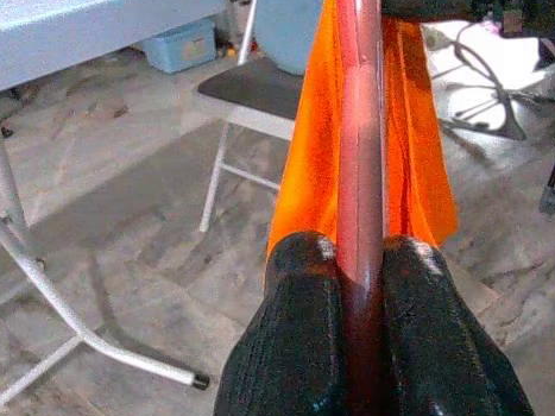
Input: Along the viewing direction, how far away is the surface at (37, 312)?
Output: 1109 millimetres
Input: Estimate how far the surface at (218, 338) lies from the surface at (60, 392) in the physical scene.
Output: 312 millimetres
Input: Range to the surface at (168, 391)?
Output: 925 millimetres
Input: how far is the surface at (497, 283) from the surface at (37, 312) in real life
Output: 1050 millimetres
Input: Please estimate how far the surface at (61, 306) lies from the surface at (33, 69).
Output: 573 millimetres
Input: camera to the surface at (33, 69) distance pls
Output: 407 millimetres
